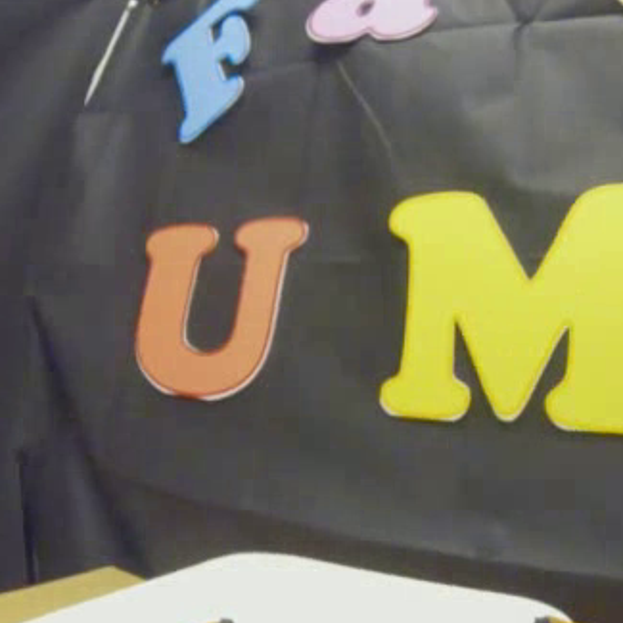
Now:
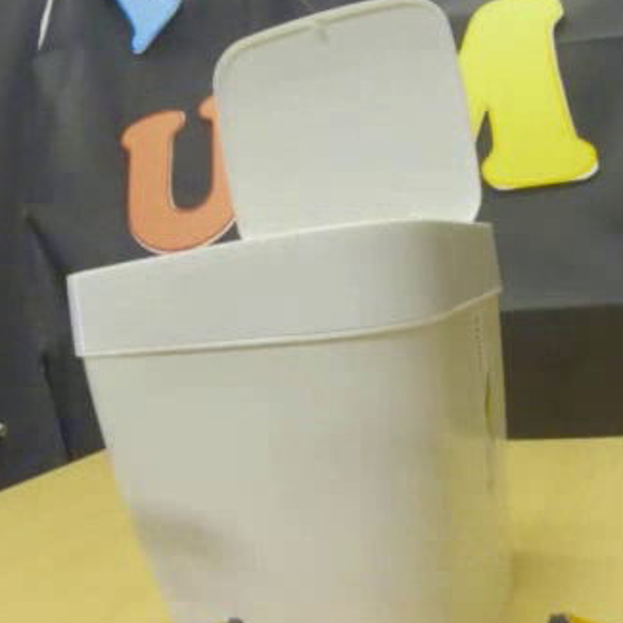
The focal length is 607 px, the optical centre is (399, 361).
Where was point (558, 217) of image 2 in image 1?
[620, 473]
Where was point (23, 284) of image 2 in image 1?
[13, 373]
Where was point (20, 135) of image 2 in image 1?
[42, 203]
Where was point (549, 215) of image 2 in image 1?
[610, 468]
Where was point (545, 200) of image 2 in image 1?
[610, 450]
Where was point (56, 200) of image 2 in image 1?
[65, 291]
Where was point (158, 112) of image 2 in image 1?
[191, 222]
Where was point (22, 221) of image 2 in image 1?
[24, 304]
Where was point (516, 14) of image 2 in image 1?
out of view
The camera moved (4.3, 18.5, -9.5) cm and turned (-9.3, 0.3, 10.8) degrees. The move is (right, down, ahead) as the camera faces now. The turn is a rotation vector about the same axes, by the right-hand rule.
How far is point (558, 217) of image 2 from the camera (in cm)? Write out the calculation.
In image 1: (620, 473)
Lens distortion: too large to triangulate
Depth by eye ≈ 68.8 cm
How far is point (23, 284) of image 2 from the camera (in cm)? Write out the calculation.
In image 1: (13, 373)
Lens distortion: too large to triangulate
Depth by eye ≈ 108.8 cm
